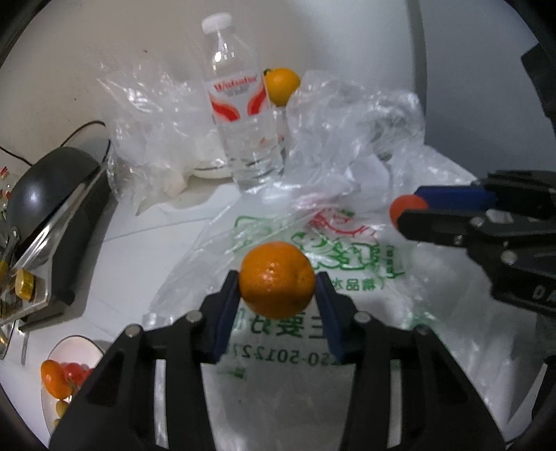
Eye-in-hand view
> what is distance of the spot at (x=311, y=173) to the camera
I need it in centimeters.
17.0 cm
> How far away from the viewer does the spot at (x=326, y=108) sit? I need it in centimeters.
16.6 cm
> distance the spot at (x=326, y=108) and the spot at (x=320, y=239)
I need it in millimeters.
118 mm
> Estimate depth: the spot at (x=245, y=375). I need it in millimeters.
121 mm
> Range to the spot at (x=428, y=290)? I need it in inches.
5.1 in
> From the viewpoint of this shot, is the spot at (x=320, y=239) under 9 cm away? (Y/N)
N
